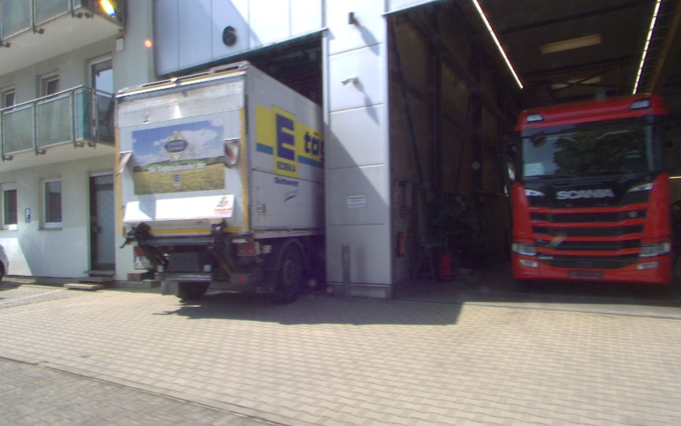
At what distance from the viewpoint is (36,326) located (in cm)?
670

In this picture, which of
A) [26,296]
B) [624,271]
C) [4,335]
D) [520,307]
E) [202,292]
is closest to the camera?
[4,335]

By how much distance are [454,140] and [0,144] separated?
43.4 ft

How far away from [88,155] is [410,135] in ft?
26.5

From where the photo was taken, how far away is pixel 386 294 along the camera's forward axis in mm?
8437

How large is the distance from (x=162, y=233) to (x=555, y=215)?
6725mm

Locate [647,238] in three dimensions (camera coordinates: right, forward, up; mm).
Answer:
(4899, 8175, -404)

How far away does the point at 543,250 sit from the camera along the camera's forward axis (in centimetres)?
885

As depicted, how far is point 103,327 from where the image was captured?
21.7ft

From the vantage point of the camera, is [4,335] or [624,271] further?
[624,271]

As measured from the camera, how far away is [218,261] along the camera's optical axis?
769cm

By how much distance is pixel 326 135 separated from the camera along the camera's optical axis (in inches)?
350

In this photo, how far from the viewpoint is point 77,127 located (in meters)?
10.1

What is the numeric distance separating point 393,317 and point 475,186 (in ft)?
41.6

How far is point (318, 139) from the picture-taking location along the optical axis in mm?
9422

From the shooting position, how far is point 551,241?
877cm

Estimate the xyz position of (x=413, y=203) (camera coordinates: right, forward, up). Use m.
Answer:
(1.68, 11.39, 0.19)

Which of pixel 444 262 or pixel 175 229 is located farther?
pixel 444 262

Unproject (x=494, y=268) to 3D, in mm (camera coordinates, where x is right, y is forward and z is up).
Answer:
(4819, 15555, -1714)

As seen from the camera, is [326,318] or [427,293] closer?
[326,318]

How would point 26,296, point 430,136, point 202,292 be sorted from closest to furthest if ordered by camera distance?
1. point 202,292
2. point 26,296
3. point 430,136

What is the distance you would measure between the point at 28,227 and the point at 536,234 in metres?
13.1

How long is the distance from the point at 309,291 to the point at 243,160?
3.66 metres
